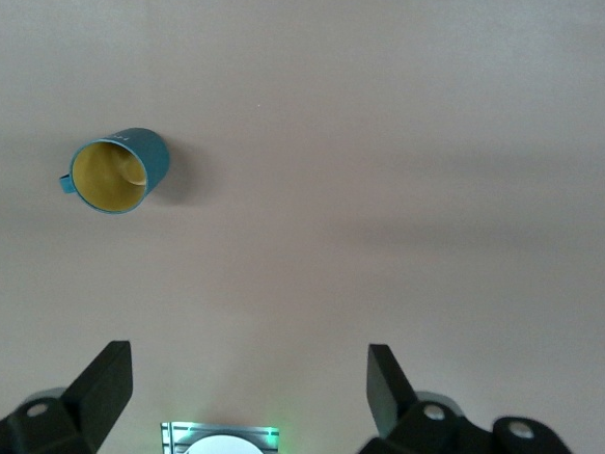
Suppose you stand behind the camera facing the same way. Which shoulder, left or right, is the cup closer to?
left
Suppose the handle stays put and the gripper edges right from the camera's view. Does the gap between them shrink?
no
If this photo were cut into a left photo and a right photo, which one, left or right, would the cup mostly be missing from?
right
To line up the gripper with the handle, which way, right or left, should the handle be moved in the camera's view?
right
